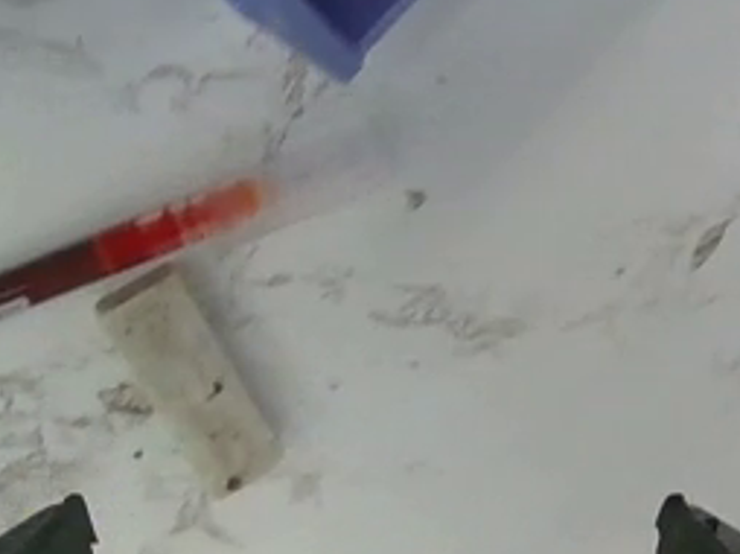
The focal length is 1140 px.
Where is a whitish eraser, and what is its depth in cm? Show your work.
Location: (152, 316)
Opposite edges: (131, 283), (250, 483)
Size in the image = √((250 − 131)² + (483 − 283)²) = 233 px
Physical size ≈ 5.5 cm
Depth = focal length × physical size / size in the image = 1140 × 5.5 / 233 = 26.9 cm
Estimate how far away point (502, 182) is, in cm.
27.2
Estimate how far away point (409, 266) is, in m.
0.274
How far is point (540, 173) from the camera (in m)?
0.274
